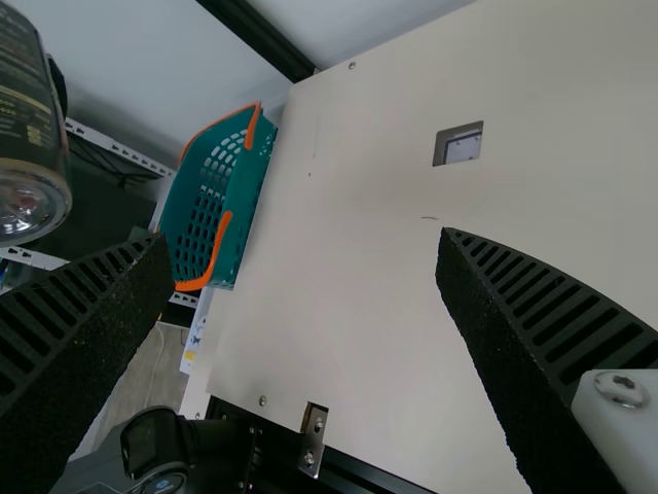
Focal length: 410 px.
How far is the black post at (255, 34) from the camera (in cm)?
71.1
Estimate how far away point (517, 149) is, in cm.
43.7
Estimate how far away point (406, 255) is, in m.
0.491
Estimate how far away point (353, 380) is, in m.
0.483
